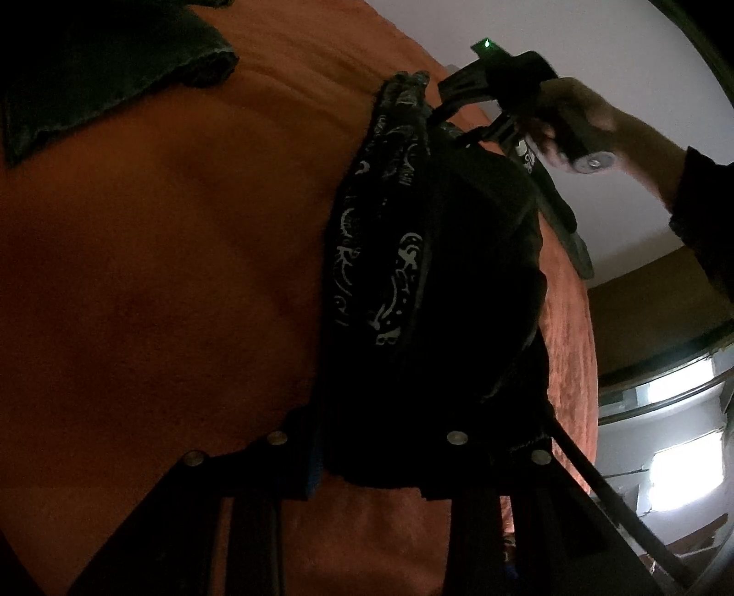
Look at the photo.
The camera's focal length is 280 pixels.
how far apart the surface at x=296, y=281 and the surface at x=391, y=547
15.3 cm
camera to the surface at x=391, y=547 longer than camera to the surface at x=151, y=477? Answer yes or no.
Yes
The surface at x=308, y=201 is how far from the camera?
14.9 cm
